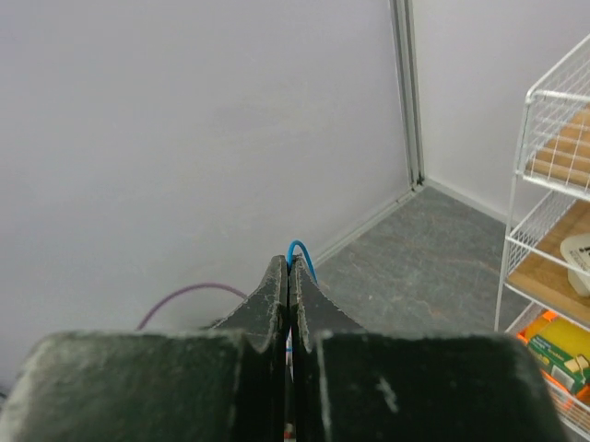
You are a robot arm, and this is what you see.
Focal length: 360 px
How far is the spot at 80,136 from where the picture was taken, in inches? 21.0 inches, roughly.
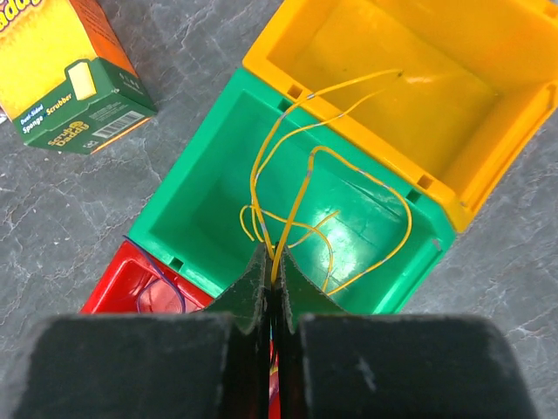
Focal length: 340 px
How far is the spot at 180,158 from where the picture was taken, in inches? 7.8 inches, roughly.
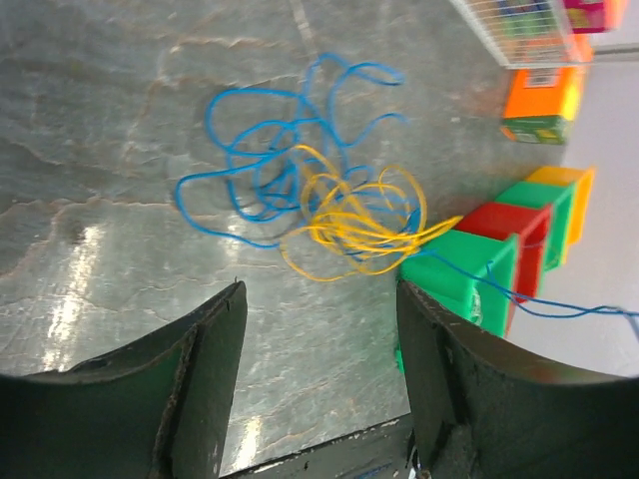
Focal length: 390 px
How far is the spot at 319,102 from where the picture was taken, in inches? 10.5 inches, roughly.
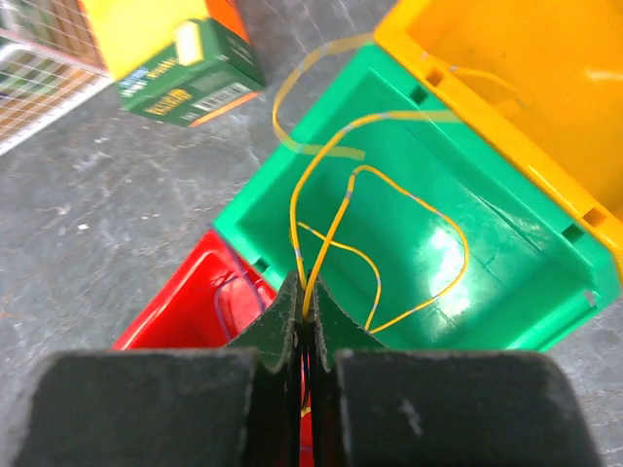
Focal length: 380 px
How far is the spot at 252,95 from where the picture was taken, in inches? 10.6 inches, roughly.
